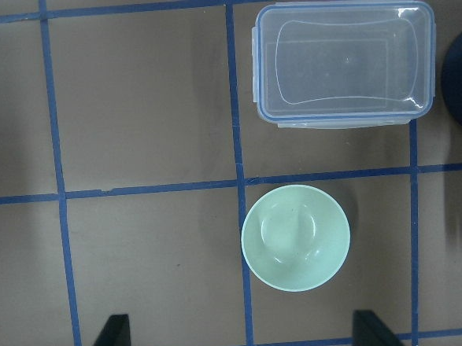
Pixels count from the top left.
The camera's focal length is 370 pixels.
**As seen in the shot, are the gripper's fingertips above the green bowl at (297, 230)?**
No.

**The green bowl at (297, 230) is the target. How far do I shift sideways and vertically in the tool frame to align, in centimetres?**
Move the gripper 10.1 centimetres to the right and 3.2 centimetres down.

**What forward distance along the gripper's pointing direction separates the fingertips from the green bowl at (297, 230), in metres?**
0.336 metres forward.

